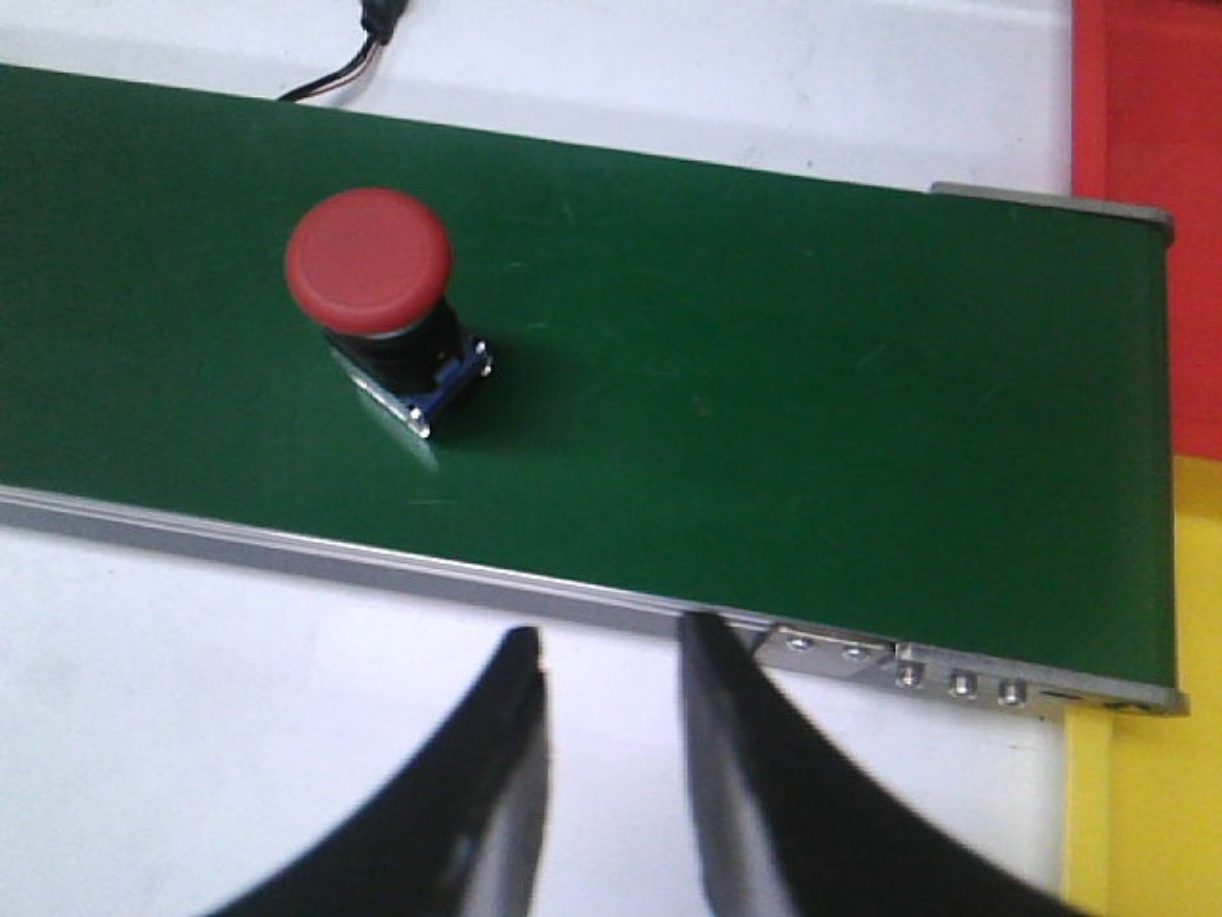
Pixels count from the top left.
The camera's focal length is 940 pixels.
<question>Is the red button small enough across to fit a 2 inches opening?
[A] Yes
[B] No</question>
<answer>A</answer>
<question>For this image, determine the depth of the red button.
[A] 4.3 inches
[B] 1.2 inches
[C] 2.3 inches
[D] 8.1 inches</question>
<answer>D</answer>
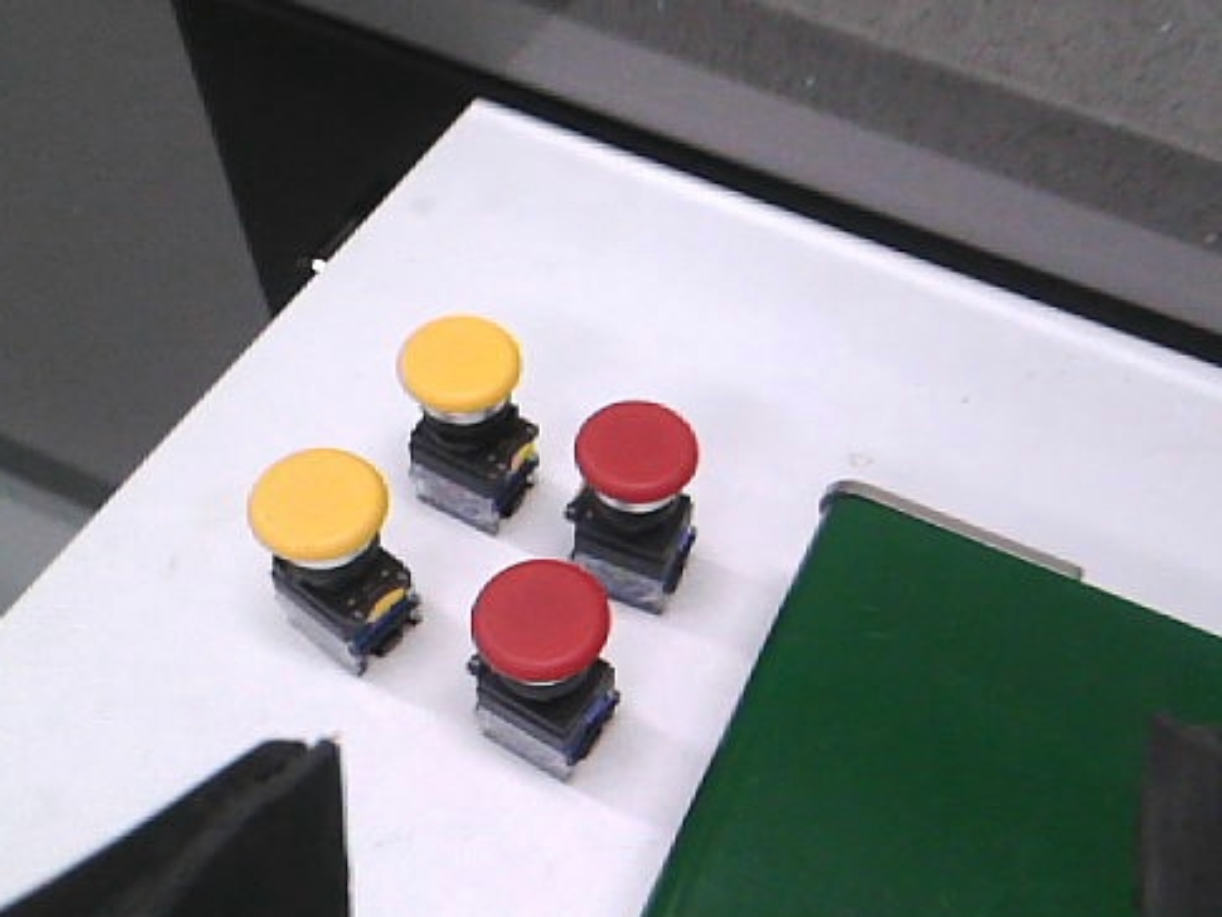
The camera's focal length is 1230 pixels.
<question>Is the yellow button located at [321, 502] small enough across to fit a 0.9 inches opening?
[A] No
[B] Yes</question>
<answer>A</answer>
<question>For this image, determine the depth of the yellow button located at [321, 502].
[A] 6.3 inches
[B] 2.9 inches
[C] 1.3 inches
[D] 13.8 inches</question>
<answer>D</answer>
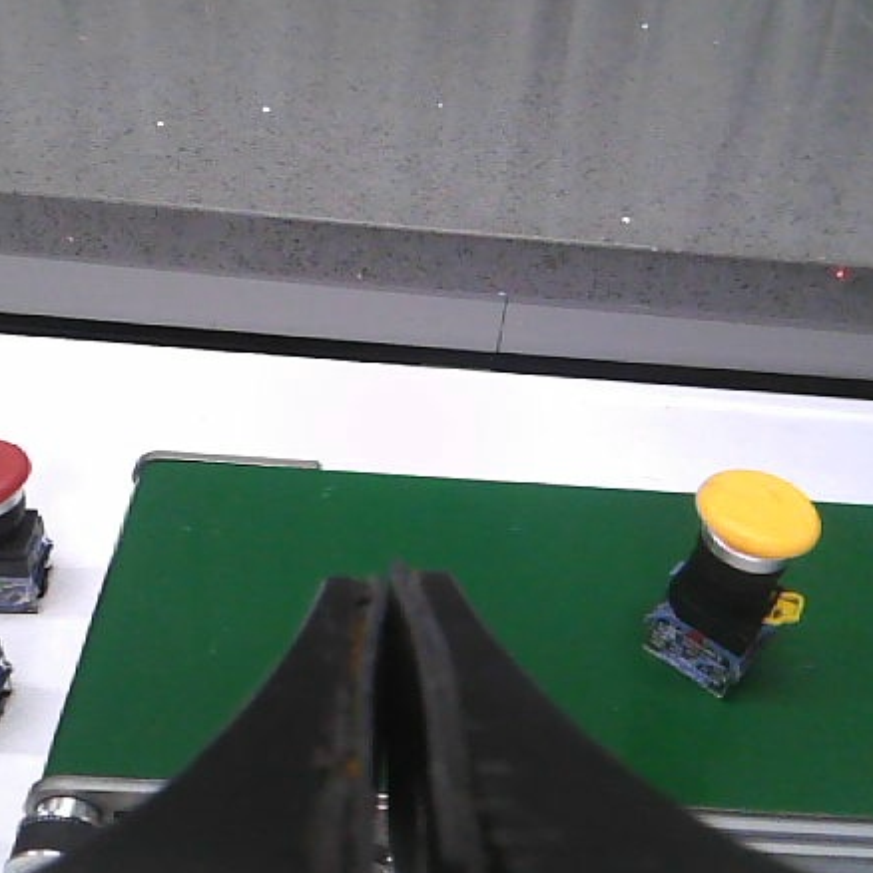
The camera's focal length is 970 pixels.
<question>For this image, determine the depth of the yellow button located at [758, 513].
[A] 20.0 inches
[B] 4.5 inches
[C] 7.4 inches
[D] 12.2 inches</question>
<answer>D</answer>
